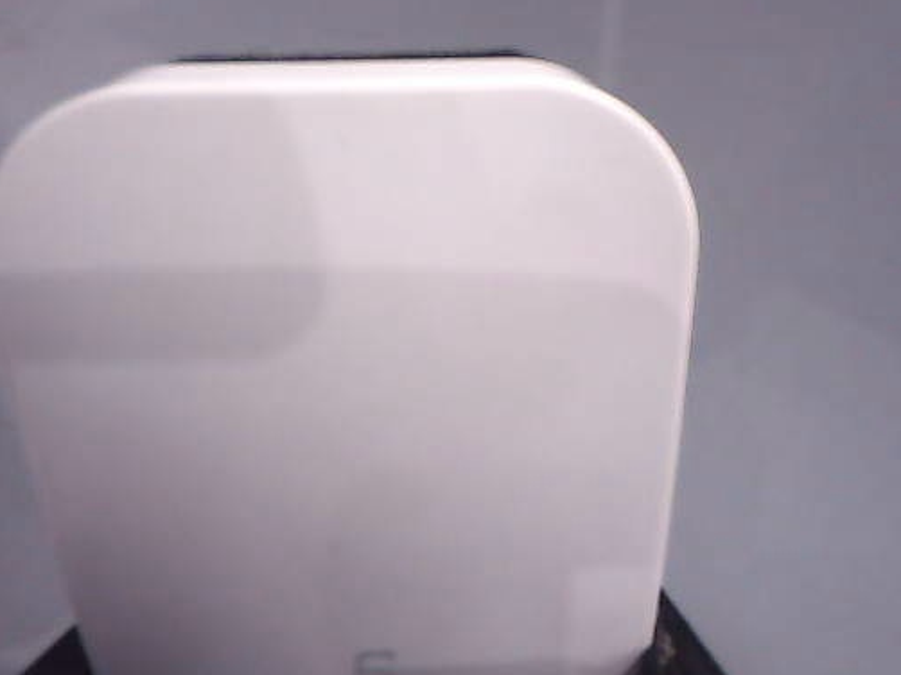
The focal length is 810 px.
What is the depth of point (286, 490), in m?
0.079
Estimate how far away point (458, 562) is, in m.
0.084
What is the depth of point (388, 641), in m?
0.087
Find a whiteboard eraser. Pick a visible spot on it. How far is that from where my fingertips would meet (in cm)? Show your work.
Where the fingertips would meet: at (389, 616), depth ≈ 9.6 cm
Whiteboard eraser: at (340, 390), depth ≈ 7.6 cm
Ahead = object depth − fingertip depth = 7.6 − 9.6 = -2.0 cm
Right of the fingertips ≈ -0.3 cm
Down from the fingertips ≈ -2.9 cm
Total distance = √(ahead² + right² + down²) = √((-2.0)² + (-0.3)² + (-2.9)²) = 3.5 cm
